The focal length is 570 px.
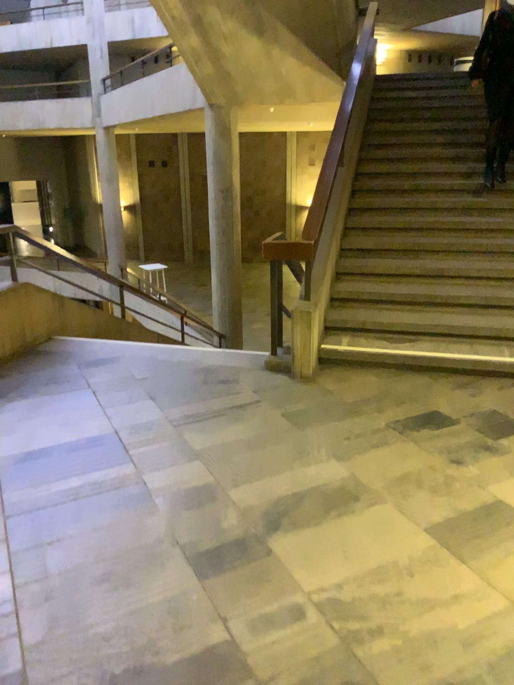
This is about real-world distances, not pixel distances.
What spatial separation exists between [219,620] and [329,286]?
3.10 meters

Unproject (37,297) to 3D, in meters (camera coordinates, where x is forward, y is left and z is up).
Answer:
(4.59, 1.77, 0.31)

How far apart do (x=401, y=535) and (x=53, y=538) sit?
4.60 feet

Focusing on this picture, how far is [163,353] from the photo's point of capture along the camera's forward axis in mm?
4371

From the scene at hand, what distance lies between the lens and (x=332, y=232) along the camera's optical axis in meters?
4.04

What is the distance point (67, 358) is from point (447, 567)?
318 centimetres

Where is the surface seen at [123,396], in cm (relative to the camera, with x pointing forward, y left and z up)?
(364, 85, -39)

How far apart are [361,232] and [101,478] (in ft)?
10.4

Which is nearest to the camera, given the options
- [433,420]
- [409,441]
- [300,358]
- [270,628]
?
[270,628]

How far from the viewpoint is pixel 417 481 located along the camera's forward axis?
265 cm

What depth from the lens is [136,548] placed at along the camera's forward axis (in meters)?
2.22

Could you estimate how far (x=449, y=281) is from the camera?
14.9ft

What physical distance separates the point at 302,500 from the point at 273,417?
0.86 meters

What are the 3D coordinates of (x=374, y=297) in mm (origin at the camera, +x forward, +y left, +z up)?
(4496, -943, 301)

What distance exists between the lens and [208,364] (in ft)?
13.5

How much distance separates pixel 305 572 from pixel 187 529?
1.74 ft

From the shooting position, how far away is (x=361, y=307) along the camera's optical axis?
14.6 ft

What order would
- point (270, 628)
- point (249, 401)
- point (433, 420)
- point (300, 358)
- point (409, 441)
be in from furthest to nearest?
point (300, 358) > point (249, 401) > point (433, 420) > point (409, 441) > point (270, 628)

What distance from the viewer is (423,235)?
486 centimetres

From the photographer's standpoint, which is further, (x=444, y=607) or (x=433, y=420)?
(x=433, y=420)

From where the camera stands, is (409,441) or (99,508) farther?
(409,441)

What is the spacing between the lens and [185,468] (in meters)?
2.78
